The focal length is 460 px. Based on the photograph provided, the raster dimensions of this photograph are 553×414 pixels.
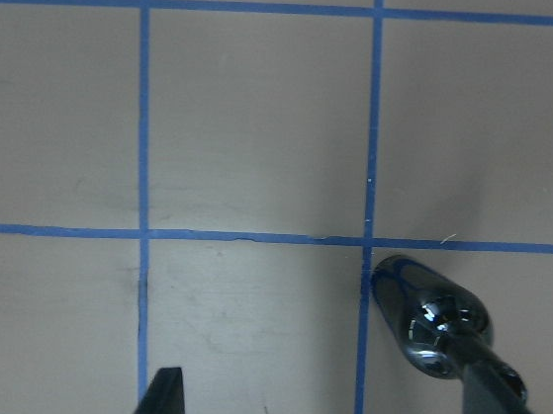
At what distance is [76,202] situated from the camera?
494 millimetres

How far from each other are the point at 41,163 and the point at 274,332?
30.9 cm

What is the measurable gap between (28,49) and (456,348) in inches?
19.40

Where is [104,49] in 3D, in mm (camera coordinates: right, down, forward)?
(-179, -164, 480)

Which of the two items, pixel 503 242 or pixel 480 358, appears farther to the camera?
pixel 503 242

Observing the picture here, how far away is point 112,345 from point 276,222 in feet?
0.74

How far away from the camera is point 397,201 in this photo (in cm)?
48.7

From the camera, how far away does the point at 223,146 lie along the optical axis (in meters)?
0.49

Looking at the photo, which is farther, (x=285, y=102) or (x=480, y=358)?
(x=285, y=102)

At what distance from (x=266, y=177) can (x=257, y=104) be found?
7.7 cm

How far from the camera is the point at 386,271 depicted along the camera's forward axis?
45.7 centimetres

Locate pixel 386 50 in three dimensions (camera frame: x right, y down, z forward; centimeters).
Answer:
(11.4, -16.3, 47.4)

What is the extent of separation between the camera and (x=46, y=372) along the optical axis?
0.51 metres

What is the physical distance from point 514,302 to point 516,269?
0.04m

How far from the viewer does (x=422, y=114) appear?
479 millimetres

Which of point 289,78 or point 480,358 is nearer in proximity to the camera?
point 480,358

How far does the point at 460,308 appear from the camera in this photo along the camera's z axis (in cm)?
33.5

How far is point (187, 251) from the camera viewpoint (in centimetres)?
49.6

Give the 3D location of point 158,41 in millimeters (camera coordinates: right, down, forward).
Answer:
(-122, -171, 478)

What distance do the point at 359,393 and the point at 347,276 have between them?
134 mm

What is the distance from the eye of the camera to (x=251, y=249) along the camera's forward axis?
0.49m
